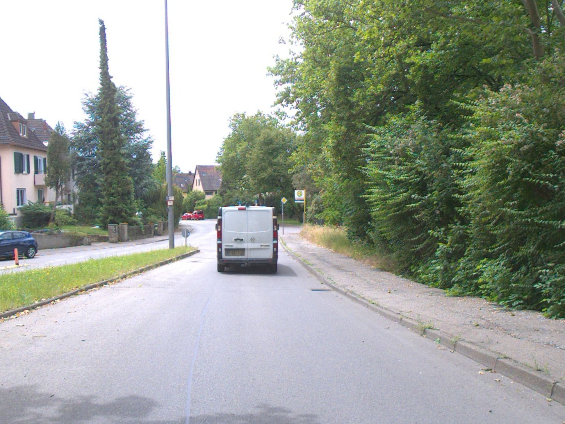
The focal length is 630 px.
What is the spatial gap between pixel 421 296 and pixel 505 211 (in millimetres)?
2244

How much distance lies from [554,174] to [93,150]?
59102 mm

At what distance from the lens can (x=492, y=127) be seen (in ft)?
35.9

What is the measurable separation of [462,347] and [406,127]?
35.9ft

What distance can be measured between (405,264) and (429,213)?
4.09 meters

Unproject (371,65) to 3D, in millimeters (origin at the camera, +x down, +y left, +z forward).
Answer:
(-3599, -2287, 16351)

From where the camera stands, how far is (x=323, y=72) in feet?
81.2

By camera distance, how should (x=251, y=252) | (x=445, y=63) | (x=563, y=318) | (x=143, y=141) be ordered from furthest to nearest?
1. (x=143, y=141)
2. (x=251, y=252)
3. (x=445, y=63)
4. (x=563, y=318)

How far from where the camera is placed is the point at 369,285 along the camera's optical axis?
1480 cm

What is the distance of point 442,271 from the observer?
14.1 meters

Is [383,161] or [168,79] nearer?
[383,161]

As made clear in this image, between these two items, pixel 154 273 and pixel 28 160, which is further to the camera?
pixel 28 160

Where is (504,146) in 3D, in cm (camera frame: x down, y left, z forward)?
(-97, -342, 990)

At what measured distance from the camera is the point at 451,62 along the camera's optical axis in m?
16.1

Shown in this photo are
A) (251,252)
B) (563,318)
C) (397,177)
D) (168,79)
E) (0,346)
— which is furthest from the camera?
(168,79)

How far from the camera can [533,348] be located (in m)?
6.90

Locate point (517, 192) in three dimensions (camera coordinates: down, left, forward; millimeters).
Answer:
(-289, -3653, 9976)

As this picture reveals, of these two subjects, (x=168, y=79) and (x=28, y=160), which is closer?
(x=168, y=79)

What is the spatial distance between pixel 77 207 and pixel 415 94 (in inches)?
2014

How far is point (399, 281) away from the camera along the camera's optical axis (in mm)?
15289

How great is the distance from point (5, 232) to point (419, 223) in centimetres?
2344

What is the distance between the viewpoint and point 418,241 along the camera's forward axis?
16.5m

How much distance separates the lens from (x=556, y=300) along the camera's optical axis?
8.87 m
